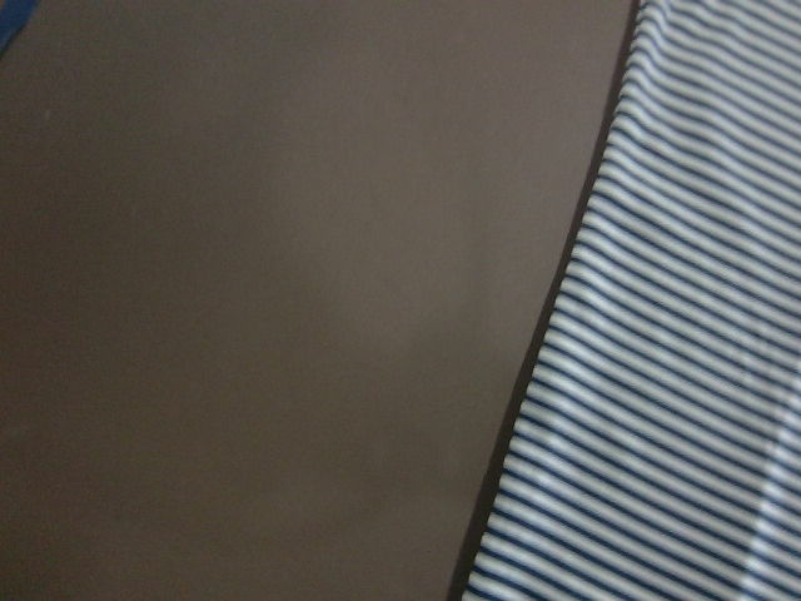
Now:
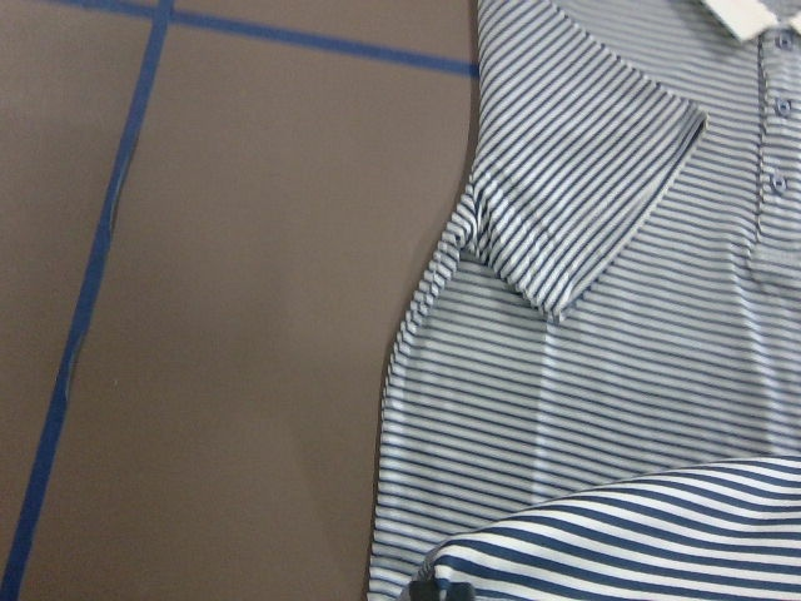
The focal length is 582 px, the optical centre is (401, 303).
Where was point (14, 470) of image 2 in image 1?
out of view
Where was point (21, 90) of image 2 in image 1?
out of view
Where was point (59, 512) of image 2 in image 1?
out of view
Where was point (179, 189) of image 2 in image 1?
out of view
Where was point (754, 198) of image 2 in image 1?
out of view
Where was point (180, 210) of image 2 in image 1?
out of view
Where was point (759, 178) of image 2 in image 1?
out of view
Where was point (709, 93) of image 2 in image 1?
out of view
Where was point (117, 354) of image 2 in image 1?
[63, 80]
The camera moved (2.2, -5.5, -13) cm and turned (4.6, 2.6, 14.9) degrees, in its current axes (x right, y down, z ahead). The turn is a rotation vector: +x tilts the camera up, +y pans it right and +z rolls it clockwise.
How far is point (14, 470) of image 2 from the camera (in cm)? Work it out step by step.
Same point in image 1: out of view, so can't triangulate
Estimated depth ≈ 30.6 cm
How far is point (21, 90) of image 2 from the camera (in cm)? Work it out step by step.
Same point in image 1: out of view, so can't triangulate
Estimated depth ≈ 34.9 cm
